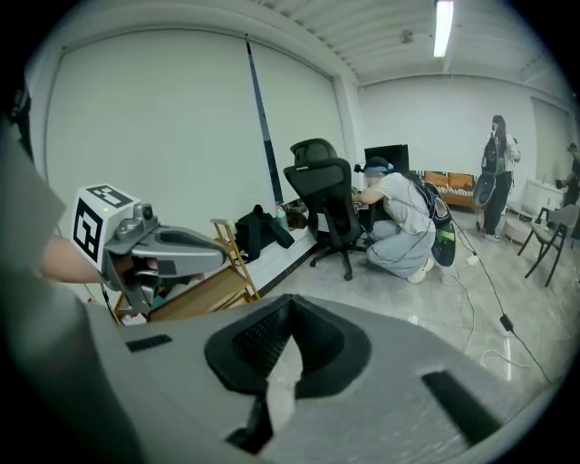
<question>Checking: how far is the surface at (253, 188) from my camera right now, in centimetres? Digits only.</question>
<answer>119.9</answer>
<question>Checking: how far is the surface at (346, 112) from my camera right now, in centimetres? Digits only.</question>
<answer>194.7</answer>
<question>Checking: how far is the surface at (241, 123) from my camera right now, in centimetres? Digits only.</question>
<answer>99.4</answer>
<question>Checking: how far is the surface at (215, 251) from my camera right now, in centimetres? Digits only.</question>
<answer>15.8</answer>
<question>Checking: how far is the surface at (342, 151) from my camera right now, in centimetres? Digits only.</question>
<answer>219.4</answer>
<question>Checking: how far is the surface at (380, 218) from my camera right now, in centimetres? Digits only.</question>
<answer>111.1</answer>
